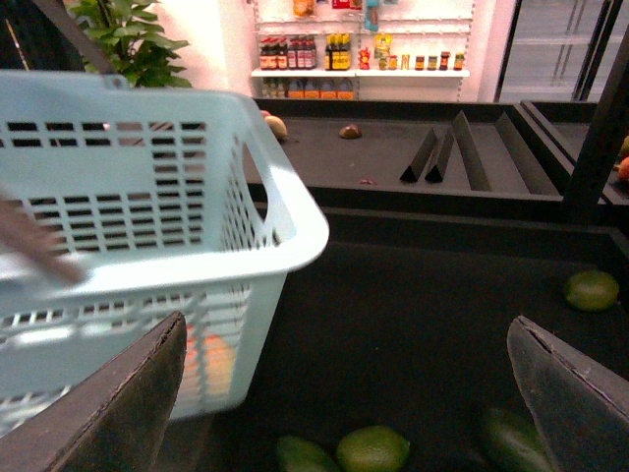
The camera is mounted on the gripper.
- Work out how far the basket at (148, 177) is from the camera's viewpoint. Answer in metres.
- Its depth is about 0.402 m.
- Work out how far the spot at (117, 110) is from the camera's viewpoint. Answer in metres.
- Its depth is about 0.368 m.
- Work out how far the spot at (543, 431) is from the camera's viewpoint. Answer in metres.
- Its depth is about 0.086 m.
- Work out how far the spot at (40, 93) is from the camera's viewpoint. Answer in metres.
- Its depth is about 0.348 m.
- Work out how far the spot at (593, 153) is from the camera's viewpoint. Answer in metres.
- Its depth is about 0.717 m.
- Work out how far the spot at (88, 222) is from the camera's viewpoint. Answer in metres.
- Its depth is about 0.422 m.
